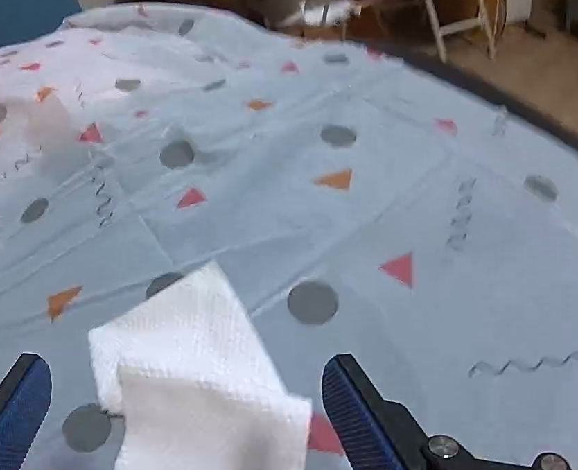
> What is the depth value of the point at 195,437?
(a) 19.0 cm
(b) 41.8 cm
(c) 8.7 cm
(d) 91.8 cm
(a)
> I wonder if the point at 334,174 is further away from the camera than the point at 102,3.
(a) No
(b) Yes
(a)
> The point at 466,16 — depth?
(a) 111.5 cm
(b) 157.0 cm
(b)
> Work out how far the point at 184,197 is from the camera's viewpoint.
(a) 51.3 cm
(b) 13.3 cm
(c) 32.7 cm
(d) 20.8 cm
(c)
